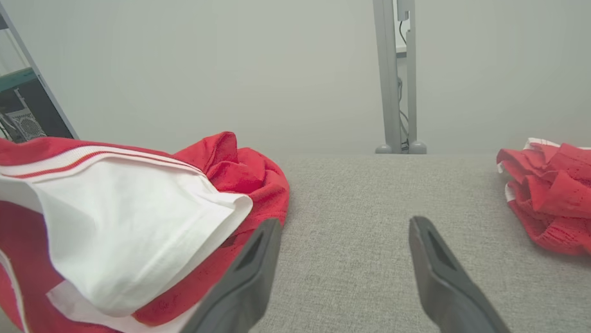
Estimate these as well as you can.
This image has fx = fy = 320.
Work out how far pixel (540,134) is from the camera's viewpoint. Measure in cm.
About 57.8 cm.
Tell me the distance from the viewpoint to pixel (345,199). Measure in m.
About 0.311 m.
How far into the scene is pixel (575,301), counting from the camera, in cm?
About 15.9 cm.
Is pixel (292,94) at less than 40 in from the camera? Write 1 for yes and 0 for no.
1
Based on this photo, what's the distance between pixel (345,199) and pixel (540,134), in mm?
About 520 mm.
